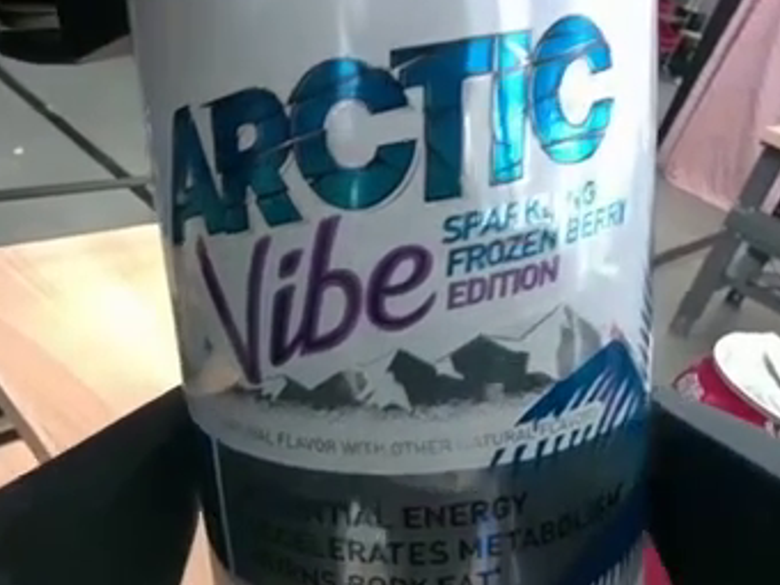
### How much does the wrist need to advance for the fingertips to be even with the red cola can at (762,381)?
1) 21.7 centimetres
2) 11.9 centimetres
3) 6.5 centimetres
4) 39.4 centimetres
2)

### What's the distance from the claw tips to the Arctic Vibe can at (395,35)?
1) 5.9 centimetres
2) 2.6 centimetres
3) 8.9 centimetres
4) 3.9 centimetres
1)

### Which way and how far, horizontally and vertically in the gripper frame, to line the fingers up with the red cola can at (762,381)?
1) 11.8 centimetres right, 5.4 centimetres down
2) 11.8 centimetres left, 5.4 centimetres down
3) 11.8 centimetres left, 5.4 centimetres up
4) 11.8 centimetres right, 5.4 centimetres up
1)

